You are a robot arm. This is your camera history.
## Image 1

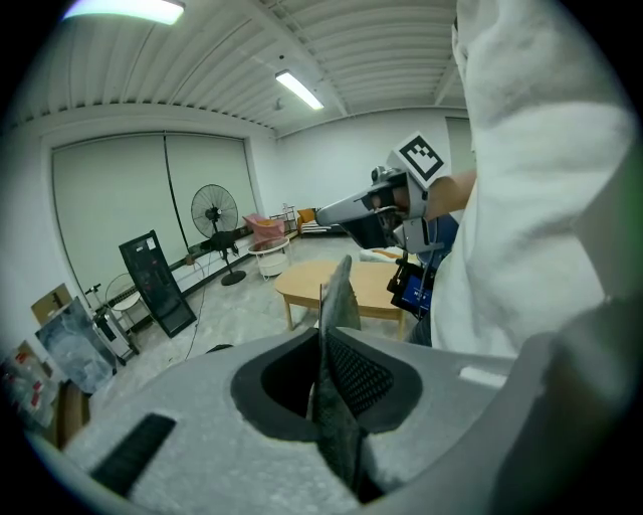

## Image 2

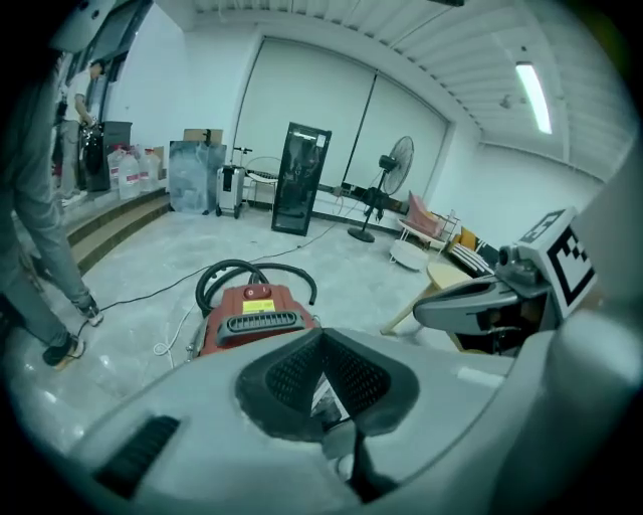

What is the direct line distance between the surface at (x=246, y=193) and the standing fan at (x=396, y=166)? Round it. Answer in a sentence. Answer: The direct distance between the surface at (x=246, y=193) and the standing fan at (x=396, y=166) works out to 209 cm.
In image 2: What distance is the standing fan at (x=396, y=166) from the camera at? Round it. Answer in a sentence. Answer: From where the picture was taken, the standing fan at (x=396, y=166) is about 170 cm away.
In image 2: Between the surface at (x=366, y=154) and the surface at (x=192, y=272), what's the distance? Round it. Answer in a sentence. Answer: A straight line from the surface at (x=366, y=154) to the surface at (x=192, y=272) would be 279 cm long.
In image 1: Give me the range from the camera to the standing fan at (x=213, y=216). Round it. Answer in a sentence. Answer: The range from the camera to the standing fan at (x=213, y=216) is 189 cm.
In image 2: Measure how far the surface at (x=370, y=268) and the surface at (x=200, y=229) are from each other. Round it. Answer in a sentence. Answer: The straight-line distance between the surface at (x=370, y=268) and the surface at (x=200, y=229) is 170 cm.
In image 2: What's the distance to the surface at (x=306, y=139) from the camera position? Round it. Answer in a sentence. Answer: From the look of it, the surface at (x=306, y=139) is 117 cm from the camera.
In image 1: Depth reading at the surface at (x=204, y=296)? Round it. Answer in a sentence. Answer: The surface at (x=204, y=296) appears at a camera distance of 186 cm.
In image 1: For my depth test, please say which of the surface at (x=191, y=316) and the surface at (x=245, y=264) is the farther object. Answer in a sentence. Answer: In terms of distance to the camera, between the surface at (x=191, y=316) and the surface at (x=245, y=264) the larger belongs to the surface at (x=245, y=264).
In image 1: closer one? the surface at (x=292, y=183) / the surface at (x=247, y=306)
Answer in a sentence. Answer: Between the surface at (x=292, y=183) and the surface at (x=247, y=306), the one closer to the camera is the surface at (x=247, y=306).
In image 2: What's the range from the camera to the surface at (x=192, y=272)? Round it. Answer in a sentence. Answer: The surface at (x=192, y=272) appears at a camera distance of 80 cm.
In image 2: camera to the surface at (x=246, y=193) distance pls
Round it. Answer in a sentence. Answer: The camera sees the surface at (x=246, y=193) at a depth of 198 cm.
